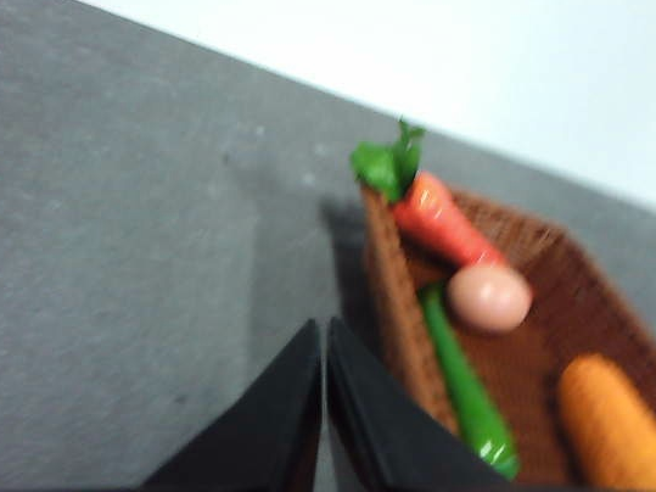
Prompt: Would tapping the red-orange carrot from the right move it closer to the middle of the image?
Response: Yes

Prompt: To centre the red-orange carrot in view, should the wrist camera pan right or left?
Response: Right

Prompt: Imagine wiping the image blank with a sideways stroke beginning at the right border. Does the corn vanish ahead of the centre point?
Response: Yes

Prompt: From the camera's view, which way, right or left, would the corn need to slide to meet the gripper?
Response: Left

